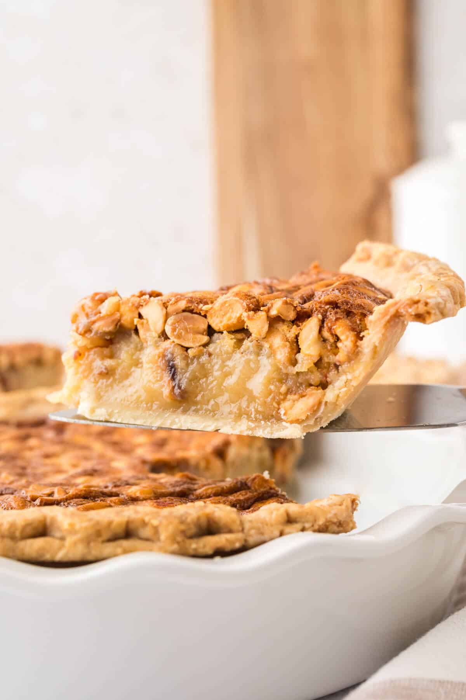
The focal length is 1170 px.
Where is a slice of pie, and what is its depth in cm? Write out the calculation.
Position in the image: (253, 345)
Opposite edges: (54, 398), (463, 300)
Span in the image = √((463 − 54)² + (398 − 300)²) = 421 px
Physical span ≈ 11.5 cm
Distance = focal length × physical span ÷ span in the image = 1170 × 11.5 ÷ 421 = 32.0 cm
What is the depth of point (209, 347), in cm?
32.3
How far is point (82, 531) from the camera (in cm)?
25.0
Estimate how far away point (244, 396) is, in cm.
32.0
